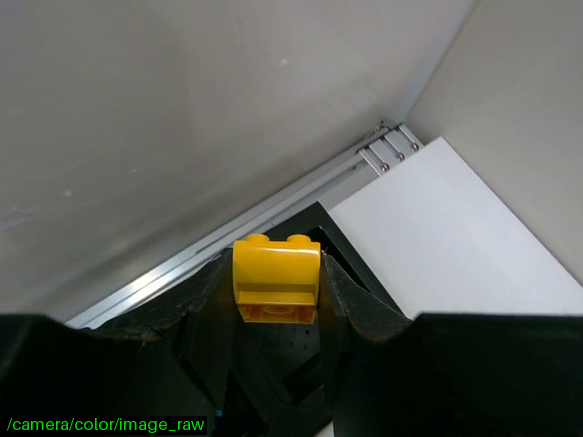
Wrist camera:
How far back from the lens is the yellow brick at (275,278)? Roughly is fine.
~13 centimetres
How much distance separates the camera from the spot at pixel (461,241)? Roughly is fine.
~41 centimetres
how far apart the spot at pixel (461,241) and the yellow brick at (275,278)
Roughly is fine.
~34 centimetres
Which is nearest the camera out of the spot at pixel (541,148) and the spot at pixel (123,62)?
the spot at pixel (123,62)
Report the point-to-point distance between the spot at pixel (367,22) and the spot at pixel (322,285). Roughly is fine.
~22 centimetres
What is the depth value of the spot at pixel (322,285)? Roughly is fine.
~12 centimetres
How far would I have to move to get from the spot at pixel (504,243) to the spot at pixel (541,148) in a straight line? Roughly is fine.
~11 centimetres
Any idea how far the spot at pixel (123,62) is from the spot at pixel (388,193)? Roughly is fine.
~32 centimetres
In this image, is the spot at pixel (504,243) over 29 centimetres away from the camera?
yes
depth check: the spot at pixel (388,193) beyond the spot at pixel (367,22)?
yes
